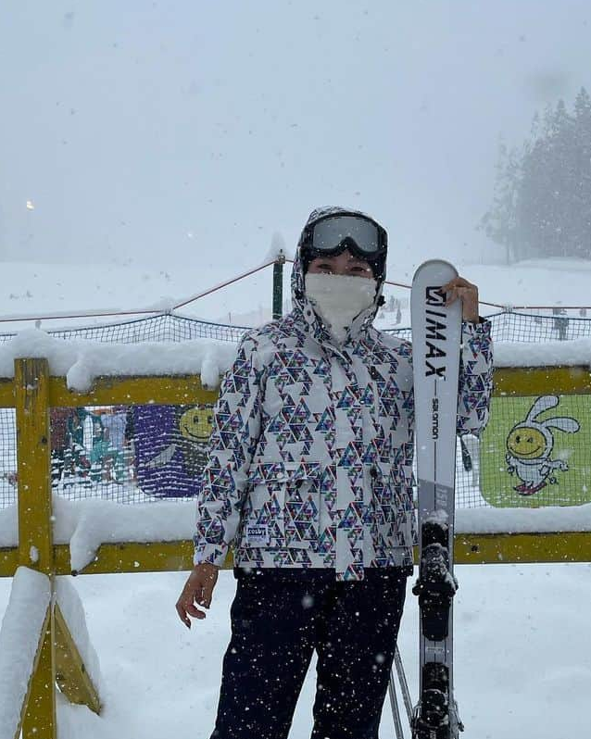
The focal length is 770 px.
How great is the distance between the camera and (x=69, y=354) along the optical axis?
2.68m

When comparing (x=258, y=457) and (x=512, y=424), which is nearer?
(x=258, y=457)

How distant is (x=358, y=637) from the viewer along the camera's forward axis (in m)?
2.07

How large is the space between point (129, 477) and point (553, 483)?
3583 mm

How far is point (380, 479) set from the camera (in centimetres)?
211

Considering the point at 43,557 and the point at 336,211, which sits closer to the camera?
the point at 336,211

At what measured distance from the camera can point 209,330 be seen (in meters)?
12.1

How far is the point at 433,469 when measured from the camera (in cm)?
216

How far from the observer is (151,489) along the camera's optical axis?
6436 millimetres

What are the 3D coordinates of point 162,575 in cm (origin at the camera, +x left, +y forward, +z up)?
(95, 545, -147)

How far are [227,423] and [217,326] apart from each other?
6216mm

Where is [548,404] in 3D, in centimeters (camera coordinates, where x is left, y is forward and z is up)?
(-185, 562, -26)

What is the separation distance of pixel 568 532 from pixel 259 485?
1252 mm

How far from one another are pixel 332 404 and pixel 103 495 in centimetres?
562

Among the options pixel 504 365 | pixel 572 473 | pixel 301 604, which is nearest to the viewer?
pixel 301 604

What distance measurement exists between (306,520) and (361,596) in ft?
0.88

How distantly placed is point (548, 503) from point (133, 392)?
12.8ft

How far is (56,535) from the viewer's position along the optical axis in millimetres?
2755

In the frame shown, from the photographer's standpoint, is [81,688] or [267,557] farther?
[81,688]

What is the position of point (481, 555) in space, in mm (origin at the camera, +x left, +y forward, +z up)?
(-662, 2708, -662)

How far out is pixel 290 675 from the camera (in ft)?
6.67

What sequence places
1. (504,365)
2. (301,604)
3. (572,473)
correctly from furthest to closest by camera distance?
(572,473), (504,365), (301,604)

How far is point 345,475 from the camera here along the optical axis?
206 centimetres
